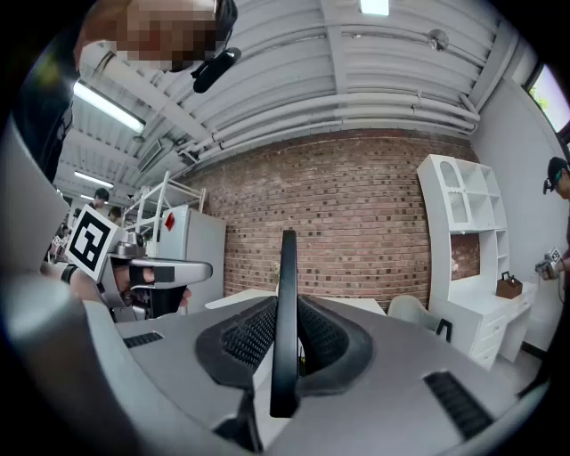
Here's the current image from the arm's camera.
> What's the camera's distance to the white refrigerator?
112cm.
